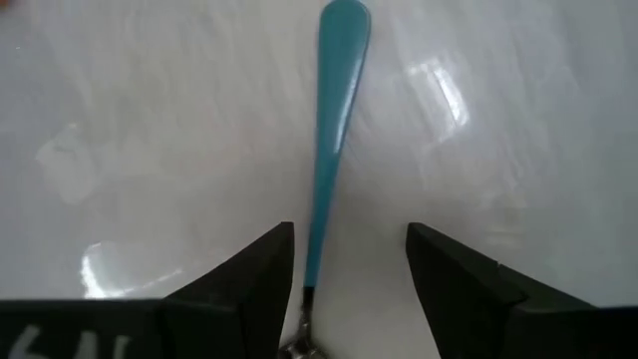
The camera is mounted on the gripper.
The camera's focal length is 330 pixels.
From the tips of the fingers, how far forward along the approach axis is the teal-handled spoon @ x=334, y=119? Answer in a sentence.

Depth-wise, along the approach, the teal-handled spoon @ x=334, y=119 lies in front of the fingers by 1.9 centimeters.

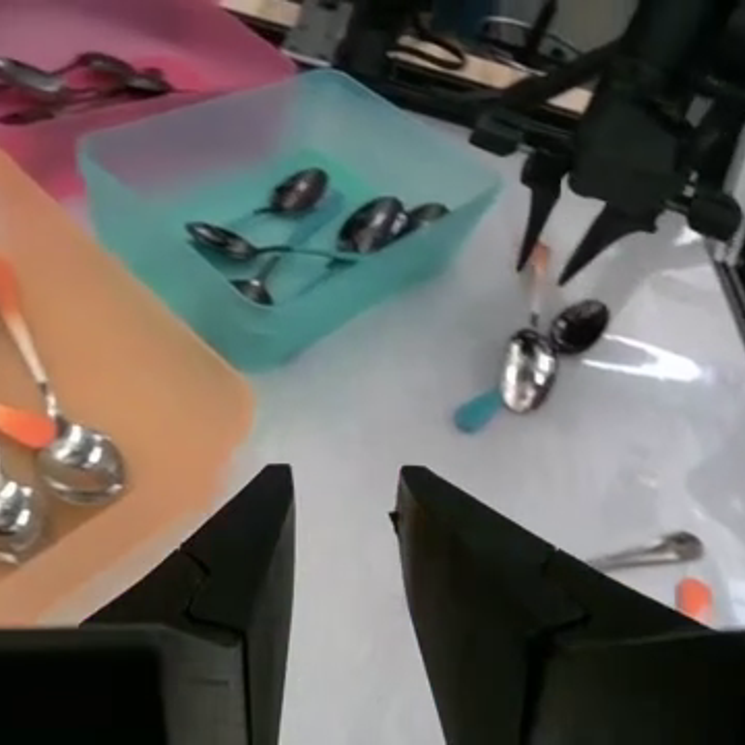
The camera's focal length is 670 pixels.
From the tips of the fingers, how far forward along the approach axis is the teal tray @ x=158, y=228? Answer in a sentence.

Depth-wise, along the approach, the teal tray @ x=158, y=228 lies in front of the fingers by 29.7 centimeters.

